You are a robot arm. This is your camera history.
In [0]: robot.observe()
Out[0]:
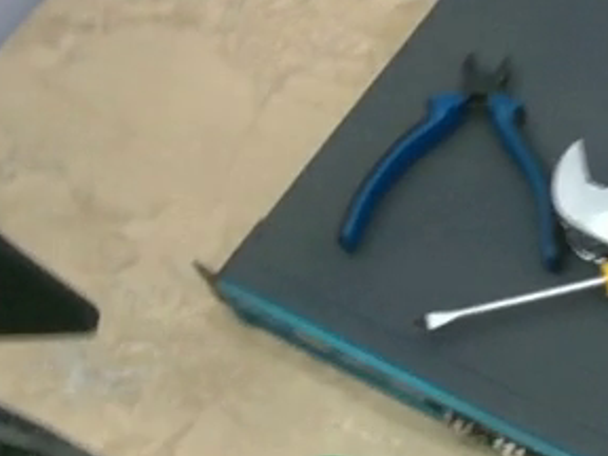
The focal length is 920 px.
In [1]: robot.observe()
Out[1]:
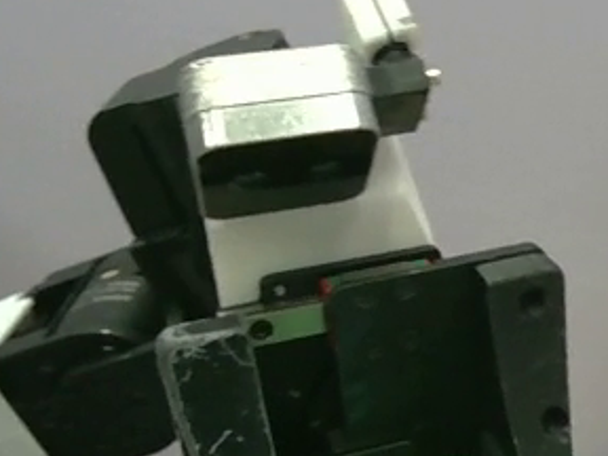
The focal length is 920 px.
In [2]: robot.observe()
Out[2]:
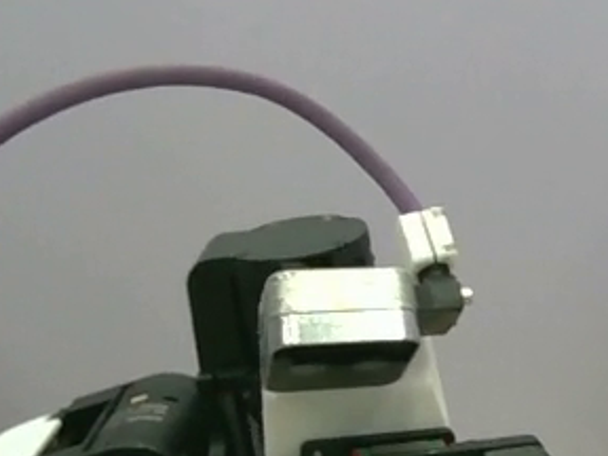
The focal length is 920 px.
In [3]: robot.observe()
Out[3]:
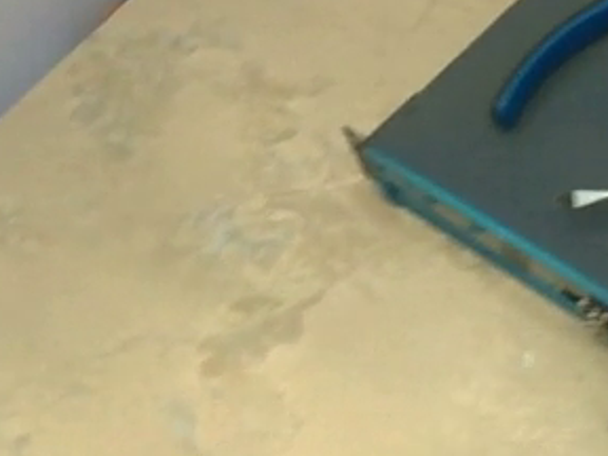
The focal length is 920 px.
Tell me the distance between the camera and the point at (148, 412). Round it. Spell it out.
nineteen inches

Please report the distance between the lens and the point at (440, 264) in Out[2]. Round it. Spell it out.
eleven inches

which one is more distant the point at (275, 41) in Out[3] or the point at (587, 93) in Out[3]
the point at (275, 41) in Out[3]

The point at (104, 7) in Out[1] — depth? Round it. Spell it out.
twenty-five inches

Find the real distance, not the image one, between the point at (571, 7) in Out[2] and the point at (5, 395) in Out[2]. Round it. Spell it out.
twenty inches

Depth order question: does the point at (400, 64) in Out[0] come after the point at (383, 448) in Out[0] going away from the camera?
yep

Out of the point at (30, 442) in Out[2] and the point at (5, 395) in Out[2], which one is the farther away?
the point at (5, 395) in Out[2]

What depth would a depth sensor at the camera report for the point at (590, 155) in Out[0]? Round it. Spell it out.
nineteen inches

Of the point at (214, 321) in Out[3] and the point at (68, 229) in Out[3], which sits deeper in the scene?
the point at (68, 229) in Out[3]

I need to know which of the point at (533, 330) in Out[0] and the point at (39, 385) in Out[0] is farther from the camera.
the point at (39, 385) in Out[0]

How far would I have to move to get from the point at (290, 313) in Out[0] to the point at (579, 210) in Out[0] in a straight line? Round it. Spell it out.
six inches

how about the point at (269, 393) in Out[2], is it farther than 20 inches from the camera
nope

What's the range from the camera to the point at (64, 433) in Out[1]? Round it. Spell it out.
fourteen inches

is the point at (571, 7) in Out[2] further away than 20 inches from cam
yep

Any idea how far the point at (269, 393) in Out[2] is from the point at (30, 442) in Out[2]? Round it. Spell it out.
six inches

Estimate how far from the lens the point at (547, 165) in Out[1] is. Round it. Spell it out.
twenty-seven inches

